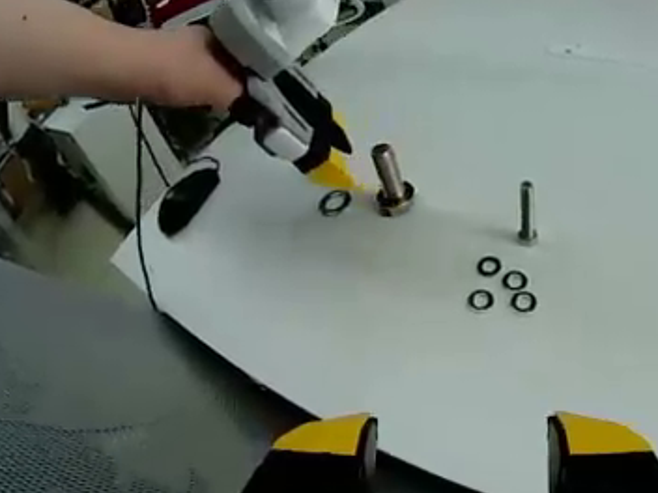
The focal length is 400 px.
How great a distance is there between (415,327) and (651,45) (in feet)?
2.00

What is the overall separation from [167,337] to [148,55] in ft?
0.90

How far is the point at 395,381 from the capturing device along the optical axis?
26.1 cm

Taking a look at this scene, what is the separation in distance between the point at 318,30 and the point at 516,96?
1.035 ft

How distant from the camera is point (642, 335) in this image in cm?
20.0

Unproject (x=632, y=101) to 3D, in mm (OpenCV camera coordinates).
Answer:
(354, -183, 349)

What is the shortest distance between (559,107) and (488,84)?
0.11m

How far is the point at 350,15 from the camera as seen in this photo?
83.28 inches

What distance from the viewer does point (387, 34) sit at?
72.6cm

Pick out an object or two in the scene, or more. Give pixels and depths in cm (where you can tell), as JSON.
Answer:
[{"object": "washer", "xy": [335, 202], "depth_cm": 41.1}, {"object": "mesh chair", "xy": [30, 473]}]

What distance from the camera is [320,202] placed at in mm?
419

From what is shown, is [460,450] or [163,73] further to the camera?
[163,73]

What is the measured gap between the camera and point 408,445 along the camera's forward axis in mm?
228

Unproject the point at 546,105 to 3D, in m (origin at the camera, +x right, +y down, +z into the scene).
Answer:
(0.249, -0.173, 0.396)

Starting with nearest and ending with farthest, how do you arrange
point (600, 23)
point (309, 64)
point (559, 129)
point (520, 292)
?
point (520, 292) → point (559, 129) → point (600, 23) → point (309, 64)

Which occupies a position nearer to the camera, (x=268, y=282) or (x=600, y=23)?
(x=268, y=282)

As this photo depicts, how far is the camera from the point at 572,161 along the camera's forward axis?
0.32 meters

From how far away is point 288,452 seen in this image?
89 mm
